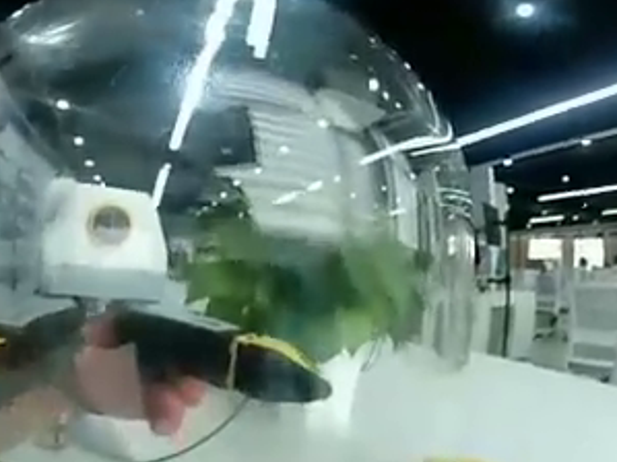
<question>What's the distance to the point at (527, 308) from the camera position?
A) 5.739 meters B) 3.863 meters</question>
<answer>B</answer>
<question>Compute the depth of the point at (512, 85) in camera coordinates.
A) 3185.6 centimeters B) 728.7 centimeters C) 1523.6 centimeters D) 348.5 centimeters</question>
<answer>D</answer>
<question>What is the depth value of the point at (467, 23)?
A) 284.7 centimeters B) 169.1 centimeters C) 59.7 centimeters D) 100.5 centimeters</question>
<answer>A</answer>
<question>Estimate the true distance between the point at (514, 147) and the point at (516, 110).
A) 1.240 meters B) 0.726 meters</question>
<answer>B</answer>
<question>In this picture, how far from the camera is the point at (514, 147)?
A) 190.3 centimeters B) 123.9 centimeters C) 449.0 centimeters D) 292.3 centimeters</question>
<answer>C</answer>
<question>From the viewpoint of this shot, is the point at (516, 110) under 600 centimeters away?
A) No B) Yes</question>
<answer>B</answer>
